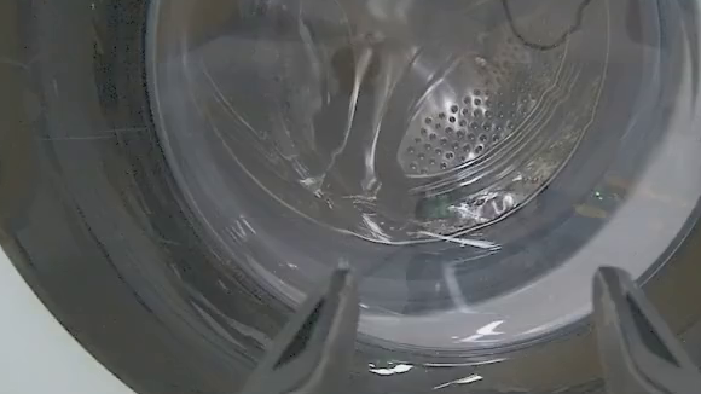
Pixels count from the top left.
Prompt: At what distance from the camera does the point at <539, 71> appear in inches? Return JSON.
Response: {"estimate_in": 15.1}

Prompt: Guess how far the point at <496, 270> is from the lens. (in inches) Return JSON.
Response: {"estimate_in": 16.7}

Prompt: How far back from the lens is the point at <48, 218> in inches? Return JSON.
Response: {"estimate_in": 14.3}

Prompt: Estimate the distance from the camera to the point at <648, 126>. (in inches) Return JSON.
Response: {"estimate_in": 14.9}

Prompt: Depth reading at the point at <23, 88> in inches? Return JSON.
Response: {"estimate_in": 13.3}

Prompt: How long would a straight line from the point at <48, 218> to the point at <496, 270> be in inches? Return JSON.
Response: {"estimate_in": 10.9}

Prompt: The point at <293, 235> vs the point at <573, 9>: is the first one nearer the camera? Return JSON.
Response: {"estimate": false}

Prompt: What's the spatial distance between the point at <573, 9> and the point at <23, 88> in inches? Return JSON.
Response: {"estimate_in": 12.0}

